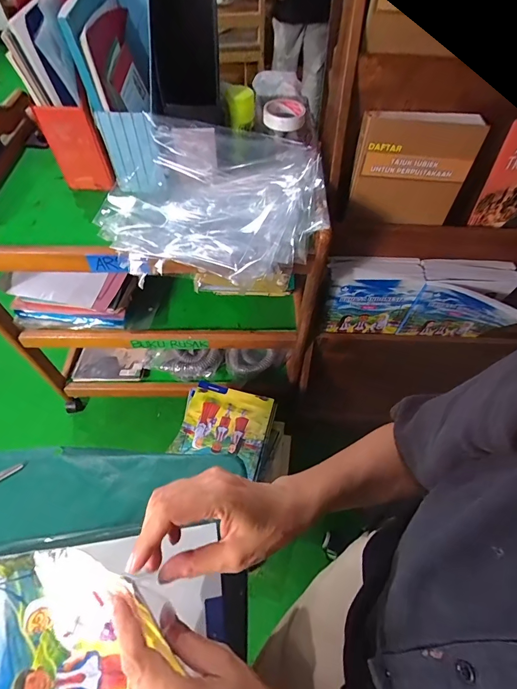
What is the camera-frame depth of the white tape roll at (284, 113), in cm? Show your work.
Edges: (262, 114), (305, 114)
Physical size parallel to the image plane ≈ 8.8 cm
Apparent size = 305 - 262 = 43 px
Focal length ≈ 360 px
Depth = focal length · physical size / apparent size = 360 · 8.8 / 43 = 73.7 cm
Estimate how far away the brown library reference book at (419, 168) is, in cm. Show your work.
Edges: (356, 148), (480, 148)
Physical size parallel to the image plane ≈ 23.4 cm
Apparent size = 480 - 356 = 124 px
Depth = focal length · physical size / apparent size = 360 · 23.4 / 124 = 67.9 cm
